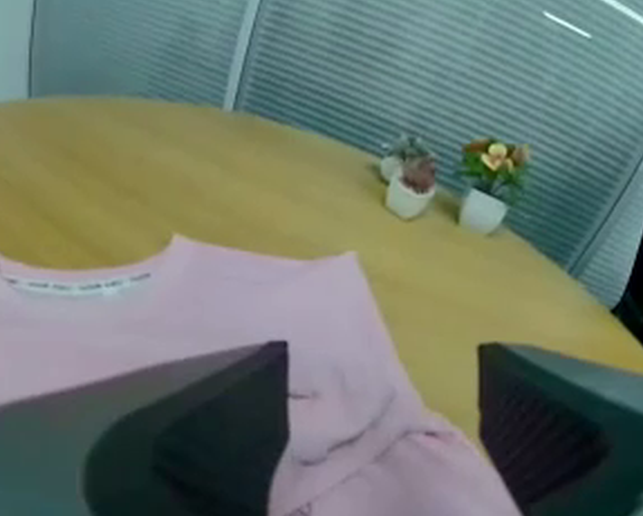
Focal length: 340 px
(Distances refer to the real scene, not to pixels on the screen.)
Quick check: how far is the point at [570, 164] from the point at [561, 10]?

389 millimeters

Next: depth of the point at [561, 10] minus depth of the point at [346, 389].

266 millimeters

Compute the norm of the vector from the point at [373, 387] to the point at [482, 456].

90 millimeters

Is the point at [482, 456] nearer the camera than the point at [570, 164] is? Yes or no?

Yes

Estimate the camera's range to the point at [366, 187].

511 millimeters

The point at [373, 387] further away than the point at [388, 68]? Yes or no?

No

